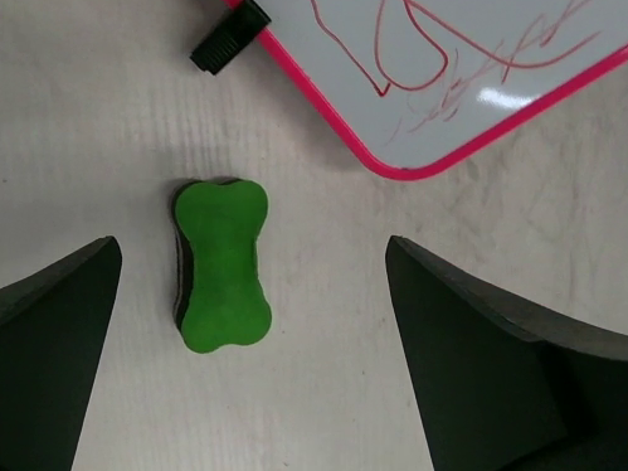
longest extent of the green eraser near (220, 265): 3 in
